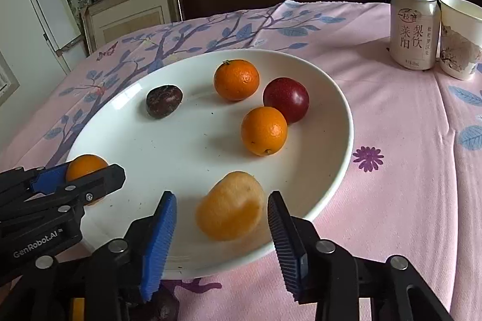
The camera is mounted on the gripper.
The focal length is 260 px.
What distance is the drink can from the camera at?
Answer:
20.7 centimetres
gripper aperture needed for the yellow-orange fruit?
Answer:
4.4 centimetres
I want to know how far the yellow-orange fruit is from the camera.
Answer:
13.6 centimetres
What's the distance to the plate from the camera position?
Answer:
24.0 centimetres
